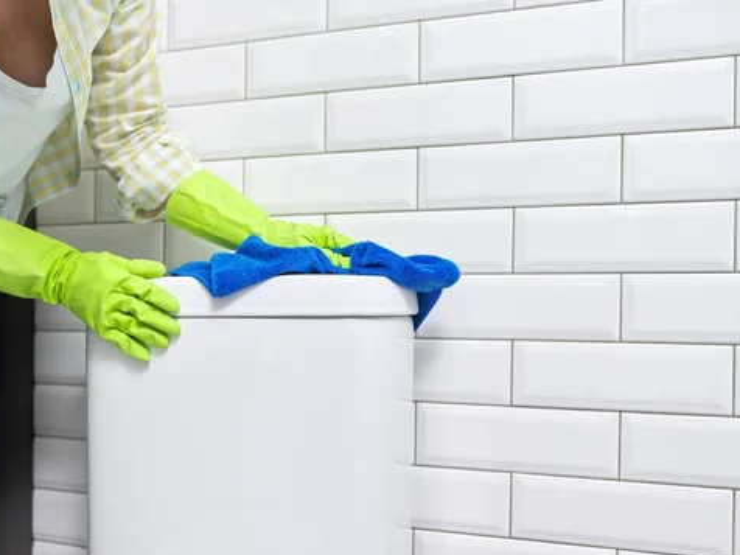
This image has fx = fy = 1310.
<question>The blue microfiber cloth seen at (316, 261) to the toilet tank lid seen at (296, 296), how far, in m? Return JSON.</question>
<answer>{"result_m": 0.04}</answer>
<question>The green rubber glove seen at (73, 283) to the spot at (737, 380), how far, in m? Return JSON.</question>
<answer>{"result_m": 0.71}</answer>
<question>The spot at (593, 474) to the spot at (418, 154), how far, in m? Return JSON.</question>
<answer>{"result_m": 0.41}</answer>
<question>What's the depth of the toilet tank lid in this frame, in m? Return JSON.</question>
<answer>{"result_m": 1.31}</answer>
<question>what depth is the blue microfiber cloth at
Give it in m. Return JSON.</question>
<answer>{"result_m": 1.33}</answer>
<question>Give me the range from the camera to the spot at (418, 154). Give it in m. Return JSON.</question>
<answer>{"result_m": 1.49}</answer>
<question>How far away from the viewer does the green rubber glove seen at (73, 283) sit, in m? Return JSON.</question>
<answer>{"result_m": 1.40}</answer>
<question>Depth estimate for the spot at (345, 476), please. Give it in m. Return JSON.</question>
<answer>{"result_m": 1.31}</answer>
